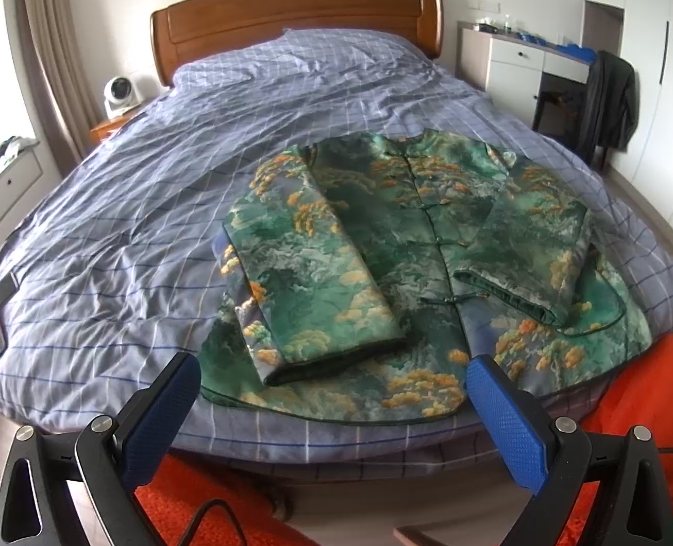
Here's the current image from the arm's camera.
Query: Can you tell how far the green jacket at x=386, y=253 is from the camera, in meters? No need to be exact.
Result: ~0.38 m
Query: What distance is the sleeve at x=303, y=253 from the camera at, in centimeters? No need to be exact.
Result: ~36 cm
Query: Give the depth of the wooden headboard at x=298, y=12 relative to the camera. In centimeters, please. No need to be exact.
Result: ~137 cm
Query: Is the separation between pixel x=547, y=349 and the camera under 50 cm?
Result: yes
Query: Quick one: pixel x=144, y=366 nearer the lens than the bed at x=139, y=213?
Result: yes
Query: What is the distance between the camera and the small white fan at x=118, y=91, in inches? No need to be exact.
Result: ~59 in
